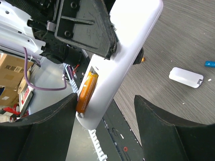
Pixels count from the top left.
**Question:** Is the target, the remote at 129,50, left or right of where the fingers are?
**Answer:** right

